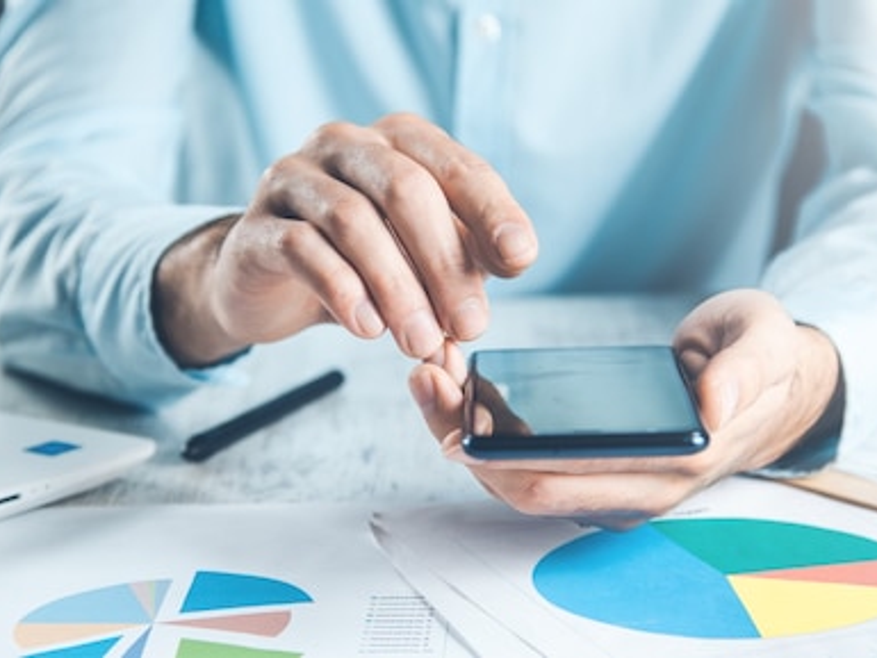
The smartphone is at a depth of 1.27 m.
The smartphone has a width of 0.06 m.
